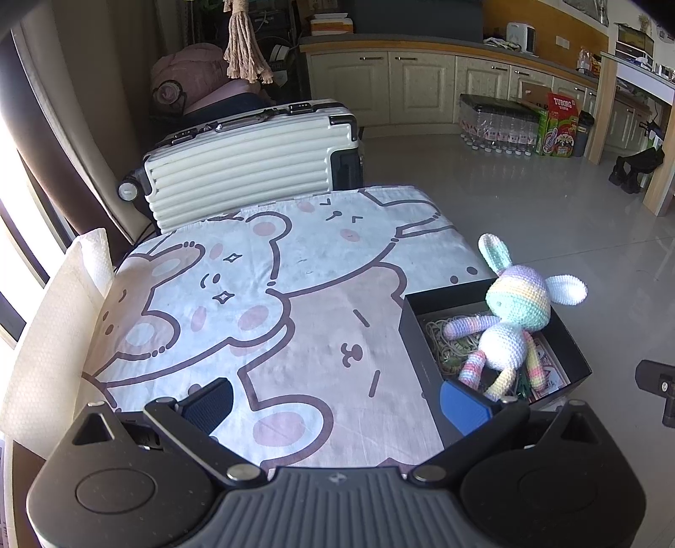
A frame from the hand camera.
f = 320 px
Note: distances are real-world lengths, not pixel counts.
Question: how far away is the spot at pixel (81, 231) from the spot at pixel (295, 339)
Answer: That's roughly 562 mm.

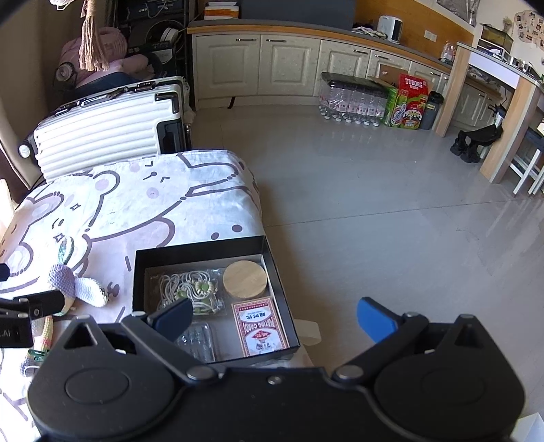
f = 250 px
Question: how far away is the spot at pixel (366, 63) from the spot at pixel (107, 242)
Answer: That's roughly 1621 mm.

